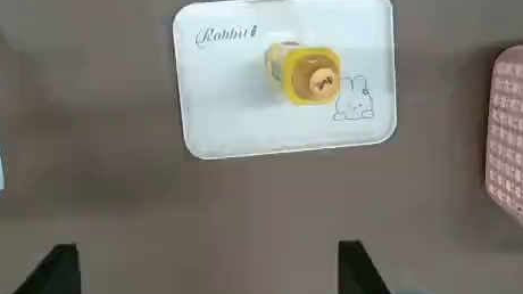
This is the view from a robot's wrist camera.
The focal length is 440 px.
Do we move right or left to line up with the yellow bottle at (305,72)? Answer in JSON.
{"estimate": "right"}
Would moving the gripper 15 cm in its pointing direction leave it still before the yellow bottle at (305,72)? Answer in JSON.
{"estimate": true}
